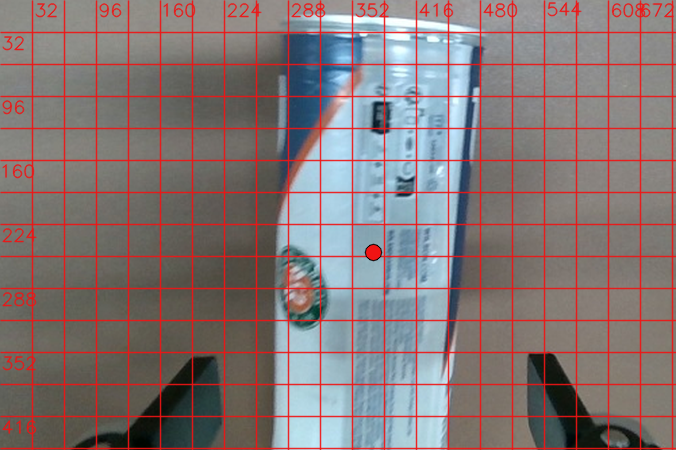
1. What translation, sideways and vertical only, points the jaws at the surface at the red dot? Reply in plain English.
0 mm to the left and 34 mm up, then it's aligned.
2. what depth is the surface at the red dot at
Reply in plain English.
168 mm from the camera.
